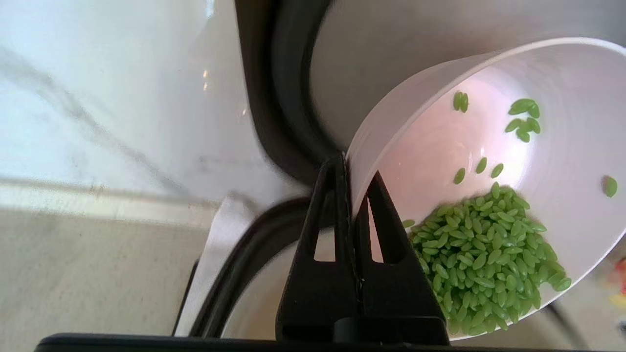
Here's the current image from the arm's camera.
Q1. Which one is closer up, pixel x=129, y=256 or pixel x=75, y=54?
A1. Pixel x=75, y=54

Q2. Which one is closer up, pixel x=509, y=254 or pixel x=59, y=122?
A2. Pixel x=509, y=254

Q3. Which one is closer up, pixel x=212, y=225 or pixel x=540, y=206?
A3. Pixel x=540, y=206

Q4. Report the point-to-point distance between pixel x=509, y=254 and pixel x=540, y=206.
A4. Around 33mm

Q5. How far is pixel x=59, y=122 away from pixel x=184, y=219?
A5. Around 171mm

Q6. please estimate depth for pixel x=184, y=219
A6. Around 417mm

